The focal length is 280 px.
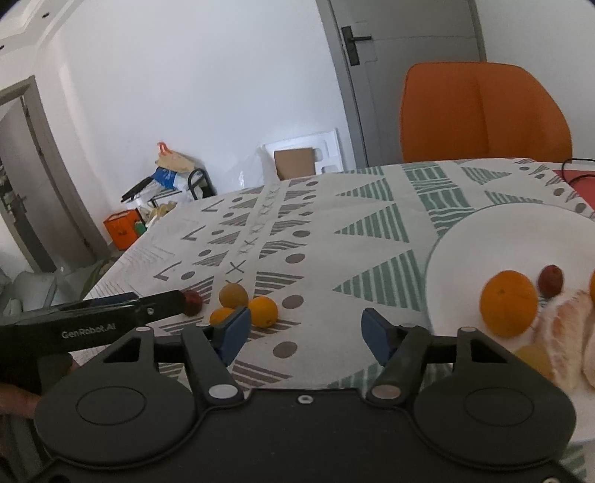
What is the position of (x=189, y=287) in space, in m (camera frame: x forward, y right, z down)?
(0.276, -0.124, 0.045)

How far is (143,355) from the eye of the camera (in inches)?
2.62

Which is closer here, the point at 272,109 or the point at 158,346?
the point at 158,346

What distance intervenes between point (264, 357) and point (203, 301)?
9.8 cm

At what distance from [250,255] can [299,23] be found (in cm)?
150.1

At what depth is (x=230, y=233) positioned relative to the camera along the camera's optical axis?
0.353 m

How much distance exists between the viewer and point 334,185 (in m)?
0.391

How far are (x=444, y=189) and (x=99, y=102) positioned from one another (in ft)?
8.052

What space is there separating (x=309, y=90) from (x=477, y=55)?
1.018m

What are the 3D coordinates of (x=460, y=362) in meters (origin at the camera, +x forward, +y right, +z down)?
(0.064, 0.043, 0.033)

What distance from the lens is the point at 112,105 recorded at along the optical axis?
61.21 inches

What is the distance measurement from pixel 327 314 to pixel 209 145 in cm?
177.6

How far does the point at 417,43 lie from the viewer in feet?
3.635

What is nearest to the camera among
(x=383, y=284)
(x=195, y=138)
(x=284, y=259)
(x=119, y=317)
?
(x=119, y=317)

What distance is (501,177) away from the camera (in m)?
0.303

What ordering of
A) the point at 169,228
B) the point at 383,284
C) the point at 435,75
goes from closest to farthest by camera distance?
the point at 383,284
the point at 169,228
the point at 435,75

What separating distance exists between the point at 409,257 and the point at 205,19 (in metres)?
1.806

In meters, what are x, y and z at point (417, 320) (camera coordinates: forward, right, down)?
(0.180, 0.078, 0.053)

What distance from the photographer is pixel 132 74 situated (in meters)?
1.407

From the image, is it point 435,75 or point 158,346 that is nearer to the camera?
point 158,346

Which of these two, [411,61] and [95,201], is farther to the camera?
[95,201]

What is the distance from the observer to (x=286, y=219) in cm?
34.3

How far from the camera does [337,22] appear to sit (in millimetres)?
1120
